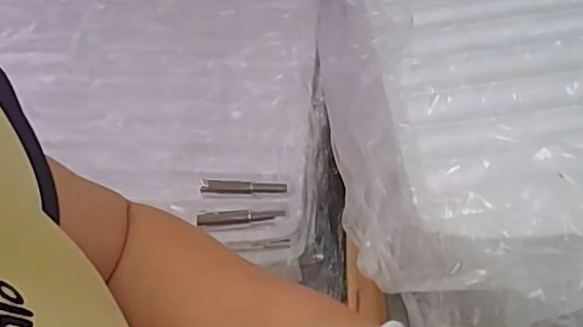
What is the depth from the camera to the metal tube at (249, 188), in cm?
51.6
